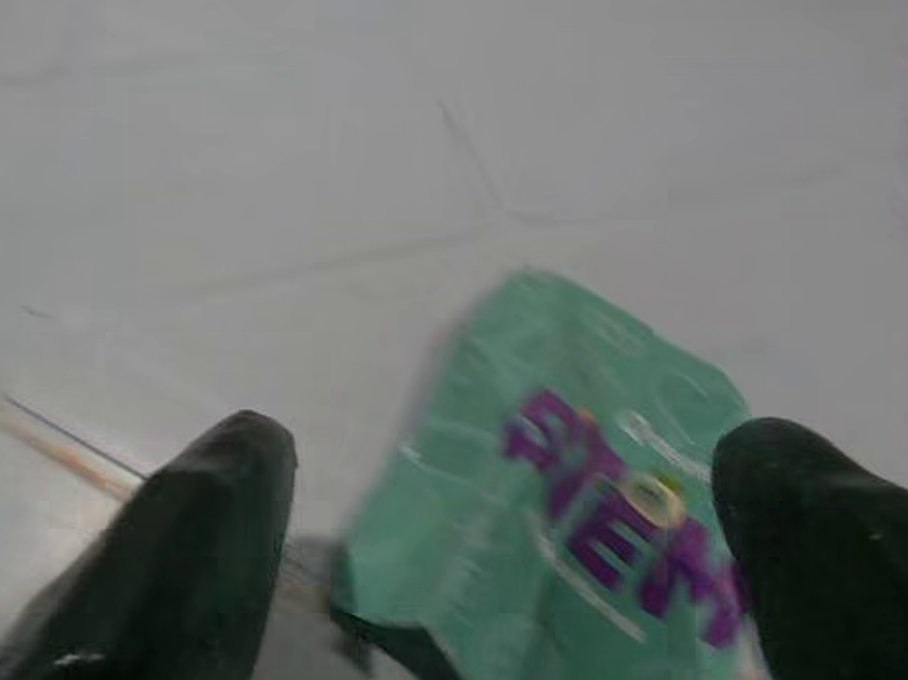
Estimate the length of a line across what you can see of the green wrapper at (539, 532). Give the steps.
True span ≈ 6.6 cm
Opposite edges: (391, 452), (740, 642)
Span in the image = √((740 - 391)² + (642 - 452)²) = 397 px
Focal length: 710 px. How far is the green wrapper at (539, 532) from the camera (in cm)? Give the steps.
Depth = focal length × true span / span in the image = 710 × 6.6 / 397 = 11.8 cm
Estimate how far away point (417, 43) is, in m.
0.237
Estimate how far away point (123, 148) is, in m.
0.184
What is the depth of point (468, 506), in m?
0.117
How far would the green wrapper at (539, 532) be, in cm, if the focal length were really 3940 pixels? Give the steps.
Depth = focal length × true span / span in the image = 3940 × 6.6 / 397 = 65.5 cm
